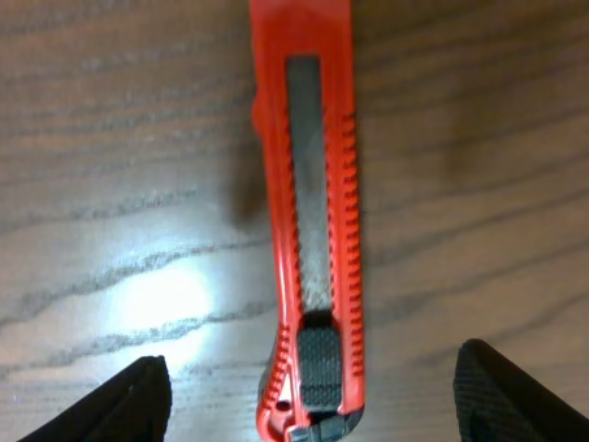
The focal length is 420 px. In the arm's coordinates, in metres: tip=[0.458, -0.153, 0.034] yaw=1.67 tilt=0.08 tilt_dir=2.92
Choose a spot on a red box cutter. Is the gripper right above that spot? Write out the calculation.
Red box cutter: pixel (310, 408)
Spot straight below the gripper: (293, 308)
Gap right in the image ~ 0.005 m
Gap up in the image ~ -0.038 m
Image right, in the arm's axes = (cos(yaw), sin(yaw)) = (cos(1.67), sin(1.67)) = (-0.099, 0.995)
Image up, in the arm's axes = (-sin(yaw), cos(yaw)) = (-0.995, -0.099)
Move = gap right * image right + gap up * image up = 0.005 * (-0.099, 0.995) + (-0.038) * (-0.995, -0.099) = (0.037, 0.009) m
Target = tip + move = (0.458, -0.153) + (0.037, 0.009) = (0.495, -0.144) m
Distance to move = sqrt(0.037**2 + 0.009**2) = 0.038 m
Lined up (within 0.02 m)? 0.038 >= 0.02, so no
